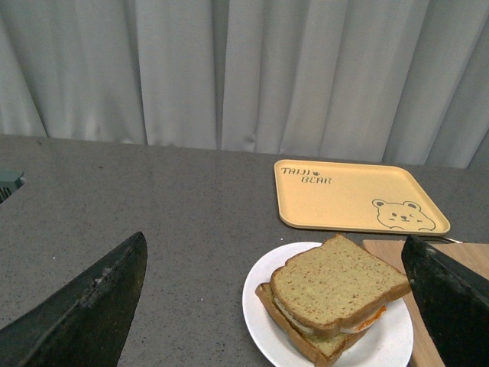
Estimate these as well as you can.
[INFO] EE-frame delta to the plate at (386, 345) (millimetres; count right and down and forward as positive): 149, 251, 126
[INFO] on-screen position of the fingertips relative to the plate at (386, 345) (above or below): above
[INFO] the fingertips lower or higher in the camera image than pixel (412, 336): higher
